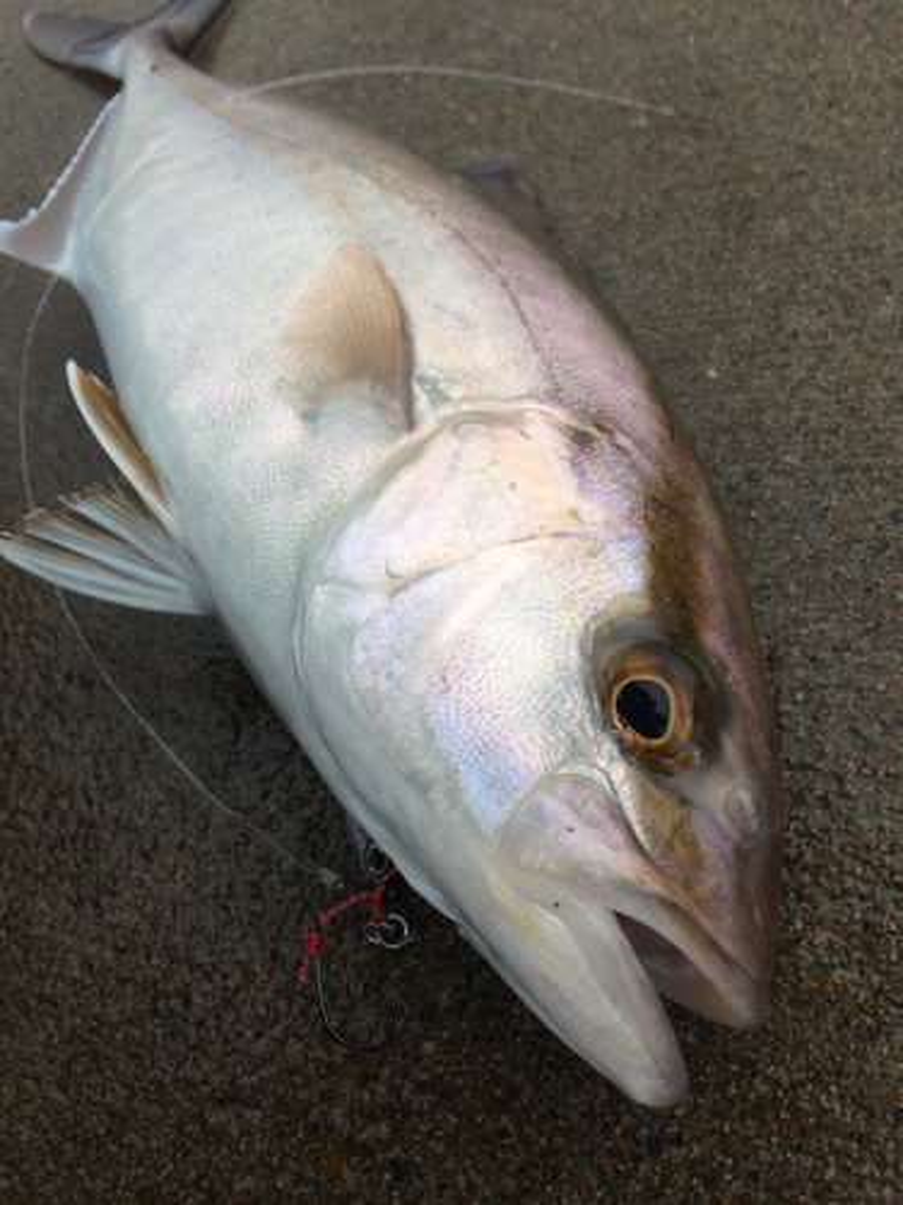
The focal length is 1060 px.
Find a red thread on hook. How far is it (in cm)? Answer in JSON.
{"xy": [335, 912], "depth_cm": 25.0}
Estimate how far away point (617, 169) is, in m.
0.322
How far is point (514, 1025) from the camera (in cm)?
24.4
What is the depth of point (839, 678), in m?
0.266
